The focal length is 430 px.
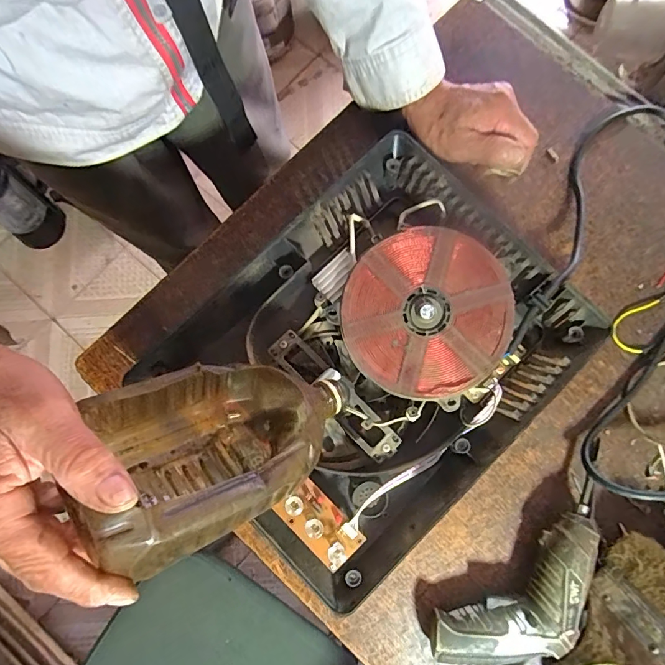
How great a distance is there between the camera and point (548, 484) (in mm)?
391

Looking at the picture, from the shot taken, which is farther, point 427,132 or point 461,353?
point 427,132

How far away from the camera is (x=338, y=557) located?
1.075 feet

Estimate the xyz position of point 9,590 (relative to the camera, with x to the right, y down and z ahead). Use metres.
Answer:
(-0.871, 0.705, 1.105)

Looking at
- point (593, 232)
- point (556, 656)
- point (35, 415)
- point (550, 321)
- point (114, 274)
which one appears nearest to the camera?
point (35, 415)

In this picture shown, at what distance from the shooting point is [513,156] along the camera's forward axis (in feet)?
1.367

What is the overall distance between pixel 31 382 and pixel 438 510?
300 millimetres

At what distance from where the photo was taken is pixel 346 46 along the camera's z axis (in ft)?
1.462

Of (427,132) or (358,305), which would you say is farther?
(427,132)

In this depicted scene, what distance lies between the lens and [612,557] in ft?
1.131

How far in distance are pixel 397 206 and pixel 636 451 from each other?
13.54 inches

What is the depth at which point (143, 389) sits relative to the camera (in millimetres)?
275

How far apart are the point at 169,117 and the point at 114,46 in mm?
108

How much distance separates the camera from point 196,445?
32.3 centimetres

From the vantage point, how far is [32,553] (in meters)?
0.188

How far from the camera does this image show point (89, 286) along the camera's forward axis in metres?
1.372

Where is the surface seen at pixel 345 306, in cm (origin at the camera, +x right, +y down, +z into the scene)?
(1.3, -1.9, 39.1)

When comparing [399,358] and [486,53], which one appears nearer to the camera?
[399,358]

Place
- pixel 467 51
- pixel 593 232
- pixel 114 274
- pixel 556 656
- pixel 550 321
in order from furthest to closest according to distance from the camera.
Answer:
pixel 114 274 > pixel 467 51 > pixel 593 232 > pixel 550 321 > pixel 556 656

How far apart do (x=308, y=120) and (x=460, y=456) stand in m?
1.429

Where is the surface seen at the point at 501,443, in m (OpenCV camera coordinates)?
(0.148, 0.100, 0.357)

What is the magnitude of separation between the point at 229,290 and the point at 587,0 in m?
1.734

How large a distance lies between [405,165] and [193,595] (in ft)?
2.473
